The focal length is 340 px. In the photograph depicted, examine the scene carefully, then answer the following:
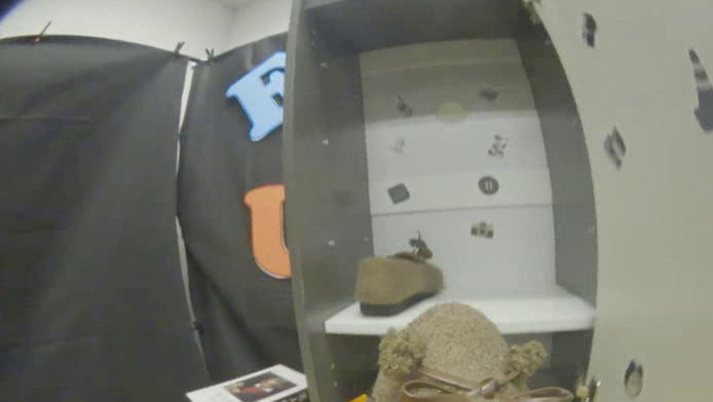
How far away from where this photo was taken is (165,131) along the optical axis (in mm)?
1103

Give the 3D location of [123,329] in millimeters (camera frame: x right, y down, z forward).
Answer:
(-742, 397, 794)

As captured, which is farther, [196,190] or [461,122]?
[196,190]

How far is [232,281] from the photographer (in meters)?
1.025

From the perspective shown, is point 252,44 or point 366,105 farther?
point 252,44

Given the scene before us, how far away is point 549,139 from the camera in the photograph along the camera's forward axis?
0.547m

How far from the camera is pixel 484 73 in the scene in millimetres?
640

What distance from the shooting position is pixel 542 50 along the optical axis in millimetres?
483

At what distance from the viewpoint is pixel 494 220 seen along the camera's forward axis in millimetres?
596

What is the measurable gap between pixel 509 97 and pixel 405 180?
299mm

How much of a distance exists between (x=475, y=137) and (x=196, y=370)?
3.863ft

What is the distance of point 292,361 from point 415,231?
64.2 centimetres

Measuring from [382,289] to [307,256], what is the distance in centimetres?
10.6

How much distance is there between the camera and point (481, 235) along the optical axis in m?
0.601

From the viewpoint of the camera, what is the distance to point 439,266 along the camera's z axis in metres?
0.621

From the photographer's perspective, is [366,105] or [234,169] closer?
[366,105]

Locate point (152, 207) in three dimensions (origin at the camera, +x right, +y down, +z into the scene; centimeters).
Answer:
(-69.3, -1.8, 100.7)

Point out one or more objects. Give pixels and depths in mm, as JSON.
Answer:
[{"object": "grey shoe cabinet", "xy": [324, 191], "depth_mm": 488}]
